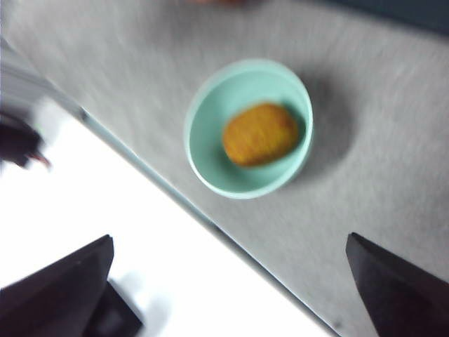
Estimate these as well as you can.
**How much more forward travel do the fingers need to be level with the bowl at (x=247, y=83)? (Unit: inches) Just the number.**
8.2

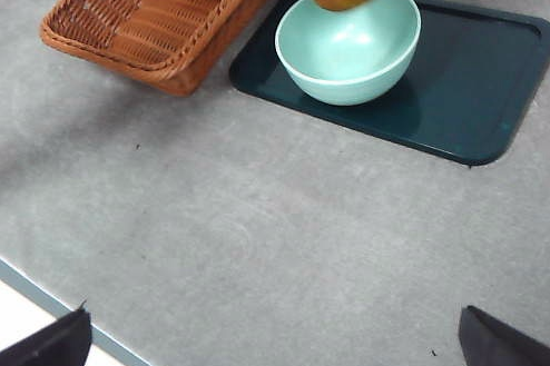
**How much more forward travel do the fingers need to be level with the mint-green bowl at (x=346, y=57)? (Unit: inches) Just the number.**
15.0

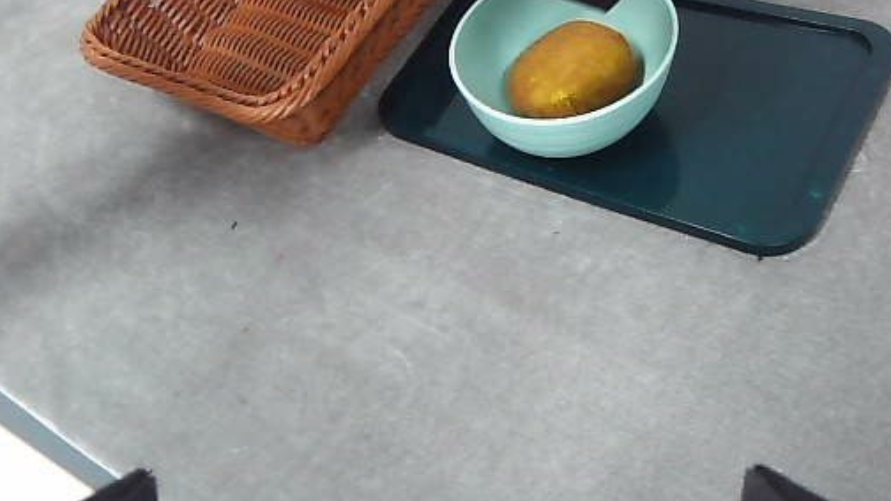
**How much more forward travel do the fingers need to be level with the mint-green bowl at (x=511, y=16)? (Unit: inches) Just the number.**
15.0

